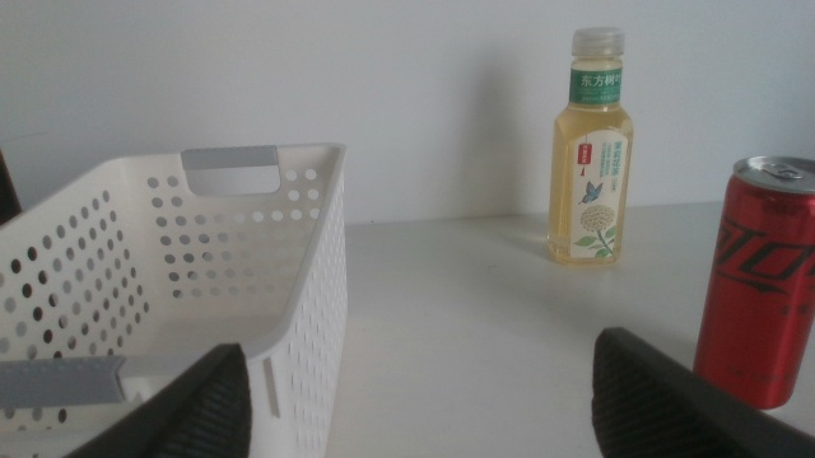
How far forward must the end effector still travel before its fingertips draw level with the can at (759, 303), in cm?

18.0 cm

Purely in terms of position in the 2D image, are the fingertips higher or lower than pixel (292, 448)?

higher

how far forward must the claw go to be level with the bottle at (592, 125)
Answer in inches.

14.3 in

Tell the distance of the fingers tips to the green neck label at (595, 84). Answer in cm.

39.7 cm

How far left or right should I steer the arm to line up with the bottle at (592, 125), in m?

0.146 m right

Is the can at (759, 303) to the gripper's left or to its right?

right

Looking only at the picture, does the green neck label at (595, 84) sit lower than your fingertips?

no

